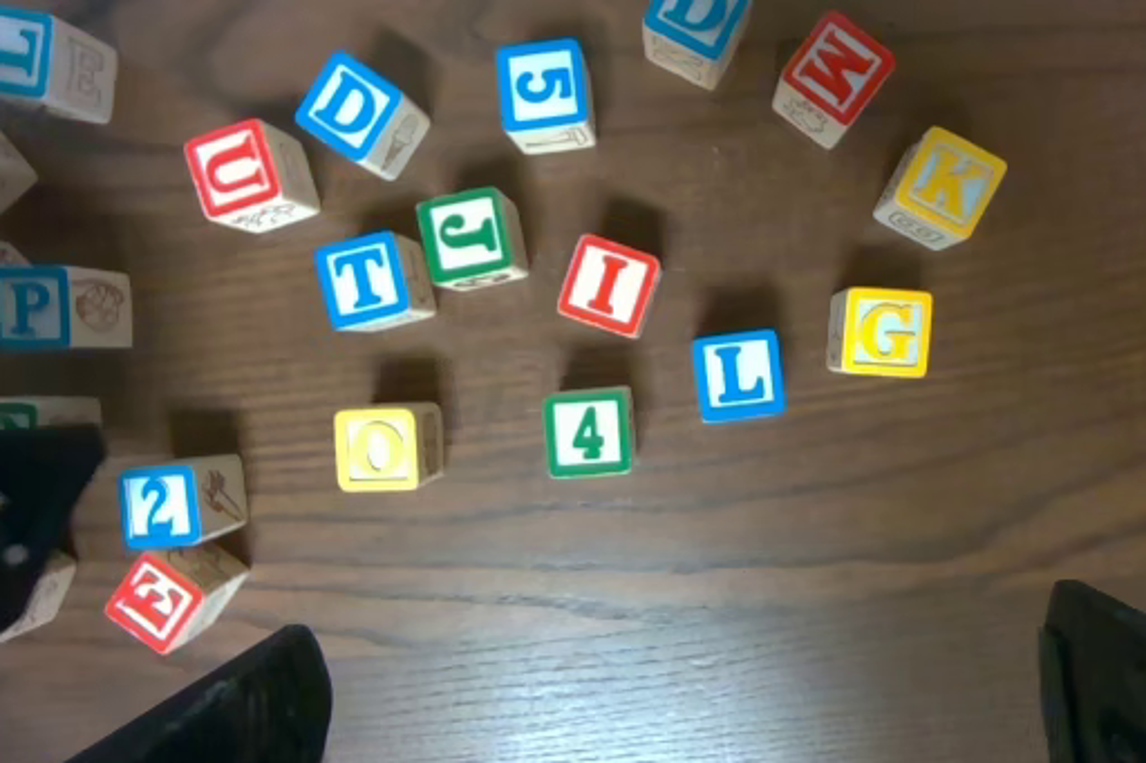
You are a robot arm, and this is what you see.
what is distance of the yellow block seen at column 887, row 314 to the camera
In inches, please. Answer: About 10.1 in from the camera.
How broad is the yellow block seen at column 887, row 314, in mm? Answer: I'd put it at 30 mm.
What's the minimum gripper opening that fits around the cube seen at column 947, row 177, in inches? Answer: Looks like 1.3 in.
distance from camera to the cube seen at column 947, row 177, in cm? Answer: Looks like 25.3 cm.
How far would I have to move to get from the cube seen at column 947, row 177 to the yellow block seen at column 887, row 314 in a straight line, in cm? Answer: Around 5.2 cm, point to point.
